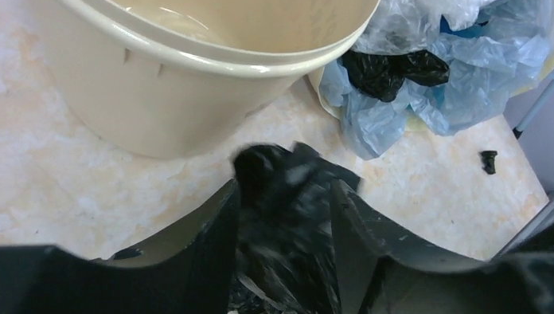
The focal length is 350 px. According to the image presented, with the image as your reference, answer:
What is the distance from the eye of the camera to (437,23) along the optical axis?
355mm

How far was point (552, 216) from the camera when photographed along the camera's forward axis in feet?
2.14

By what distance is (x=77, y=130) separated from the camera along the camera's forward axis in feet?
1.14

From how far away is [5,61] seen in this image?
337 mm

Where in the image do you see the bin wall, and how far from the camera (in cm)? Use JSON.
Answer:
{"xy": [141, 96], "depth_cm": 21.0}

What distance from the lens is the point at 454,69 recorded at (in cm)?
42.0

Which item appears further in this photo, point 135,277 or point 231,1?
point 231,1

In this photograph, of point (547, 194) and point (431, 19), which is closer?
point (431, 19)

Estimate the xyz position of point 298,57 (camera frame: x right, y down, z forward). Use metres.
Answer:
(0.012, -0.052, 0.179)

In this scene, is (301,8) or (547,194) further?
(547,194)

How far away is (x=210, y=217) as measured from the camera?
100 mm

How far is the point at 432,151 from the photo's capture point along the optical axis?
56.1 cm

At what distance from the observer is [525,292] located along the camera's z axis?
0.03 metres

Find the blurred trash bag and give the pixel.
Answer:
(288, 215)

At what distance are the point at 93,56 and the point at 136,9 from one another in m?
0.27

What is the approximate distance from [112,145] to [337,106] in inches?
10.87

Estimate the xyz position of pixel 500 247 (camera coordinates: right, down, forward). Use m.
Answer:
(0.373, 0.151, 0.566)

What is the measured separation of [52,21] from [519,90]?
1.692 feet

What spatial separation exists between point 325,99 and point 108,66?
0.30 m
